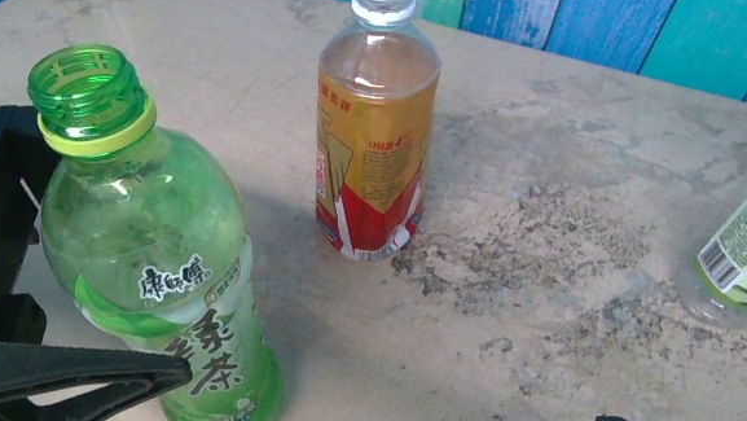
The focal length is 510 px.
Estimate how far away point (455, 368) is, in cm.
31.5
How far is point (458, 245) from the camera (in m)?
0.372
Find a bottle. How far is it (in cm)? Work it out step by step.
Pixel: (146, 244)
Edge pixels: (77, 304), (232, 185)
Size in pixels = sqrt((232 - 77)**2 + (304 - 185)**2) = 195 px
True size ~ 6.4 cm
Distance = focal length * true size / size in pixels = 510 * 6.4 / 195 = 16.7 cm
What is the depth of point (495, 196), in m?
0.400
